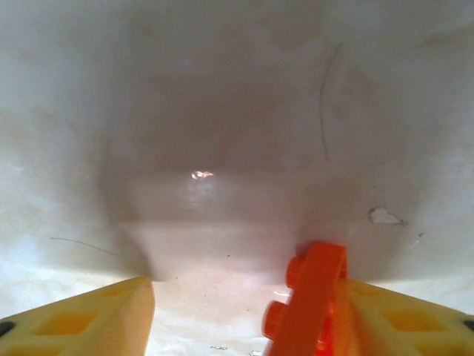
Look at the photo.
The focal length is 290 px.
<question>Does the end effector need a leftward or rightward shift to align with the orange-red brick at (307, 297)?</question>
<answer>right</answer>
